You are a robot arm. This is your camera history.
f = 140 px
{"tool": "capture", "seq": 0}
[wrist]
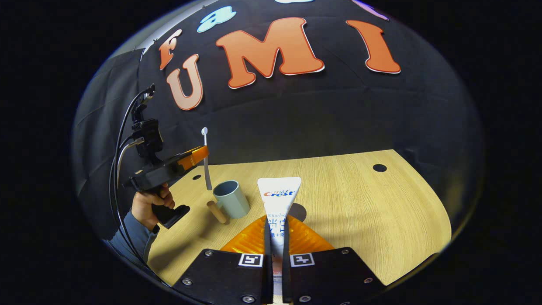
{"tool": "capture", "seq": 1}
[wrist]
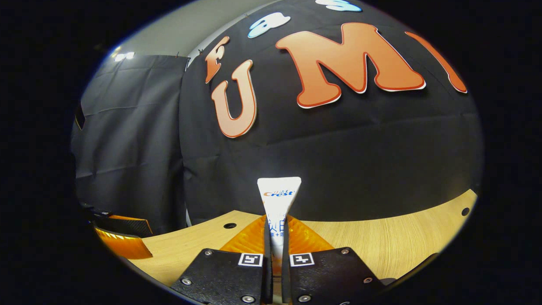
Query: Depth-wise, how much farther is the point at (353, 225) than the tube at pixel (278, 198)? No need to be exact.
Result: 6 inches farther.
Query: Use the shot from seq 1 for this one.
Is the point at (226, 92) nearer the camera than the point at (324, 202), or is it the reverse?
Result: The point at (324, 202) is closer to the camera.
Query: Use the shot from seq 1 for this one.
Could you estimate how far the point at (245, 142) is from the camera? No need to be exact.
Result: The camera is 20 inches from the point at (245, 142).
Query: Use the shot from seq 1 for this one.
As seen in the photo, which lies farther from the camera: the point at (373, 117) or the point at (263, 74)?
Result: That's the point at (263, 74).
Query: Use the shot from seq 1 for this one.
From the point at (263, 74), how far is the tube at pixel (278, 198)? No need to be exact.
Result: That's roughly 17 inches.
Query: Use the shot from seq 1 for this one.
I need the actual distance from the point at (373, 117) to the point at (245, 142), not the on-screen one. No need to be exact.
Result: Roughly 17 inches in a straight line.
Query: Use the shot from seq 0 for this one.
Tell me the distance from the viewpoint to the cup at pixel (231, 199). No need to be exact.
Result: Looks like 12 inches.
